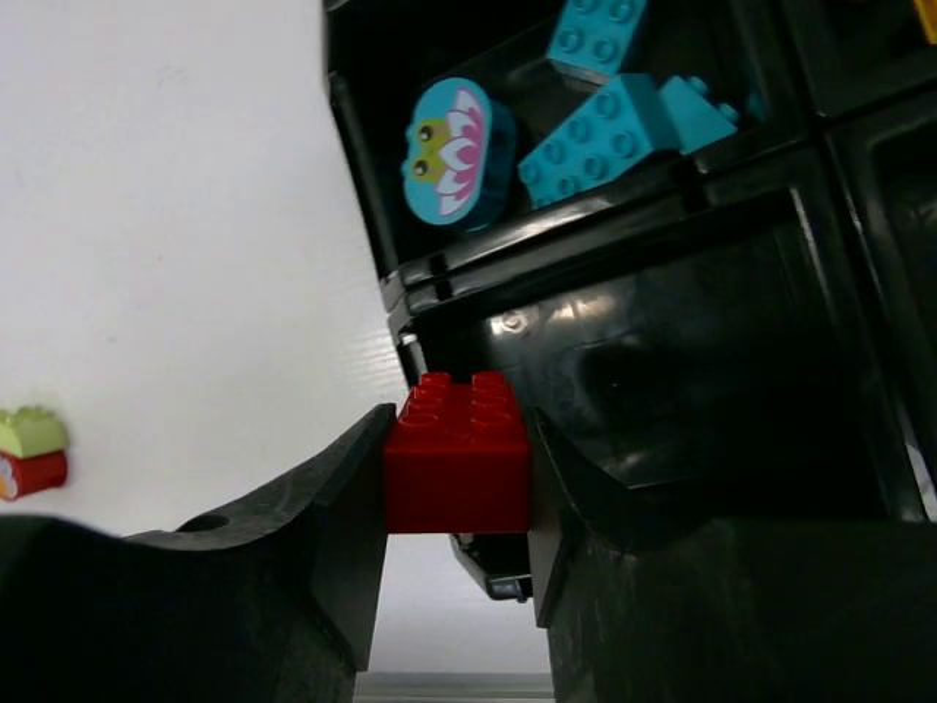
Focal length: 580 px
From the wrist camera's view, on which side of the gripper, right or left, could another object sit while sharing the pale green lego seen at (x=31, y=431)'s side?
left
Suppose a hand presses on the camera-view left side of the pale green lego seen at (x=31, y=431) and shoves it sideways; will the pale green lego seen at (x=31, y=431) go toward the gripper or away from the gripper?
toward the gripper
